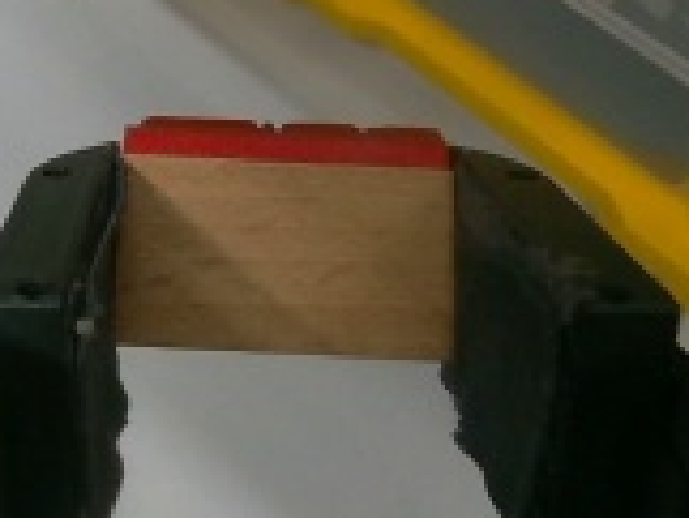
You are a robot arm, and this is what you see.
Question: From where this photo was taken, how far away is point (216, 160)? No need to be exact.
Answer: It's 84 mm away.

Question: How far back is point (130, 83) relative to point (36, 259), as seen by the camera? No need to be exact.
Answer: I'd say 210 mm.

Question: Determine whether point (477, 130) is positioned at a distance of less than 400 mm from the camera. Yes or no?
Answer: Yes

